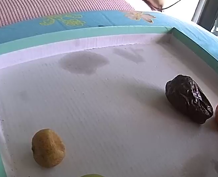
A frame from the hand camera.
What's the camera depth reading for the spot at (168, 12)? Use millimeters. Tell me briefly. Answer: Approximately 586 millimetres.
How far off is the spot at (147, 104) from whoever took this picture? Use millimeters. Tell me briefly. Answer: 209 millimetres from the camera.
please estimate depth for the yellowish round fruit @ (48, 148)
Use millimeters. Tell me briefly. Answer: It's about 126 millimetres away.
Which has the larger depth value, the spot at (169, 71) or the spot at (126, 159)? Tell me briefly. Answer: That's the spot at (169, 71).
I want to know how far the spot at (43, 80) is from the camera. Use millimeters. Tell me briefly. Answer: About 211 millimetres.
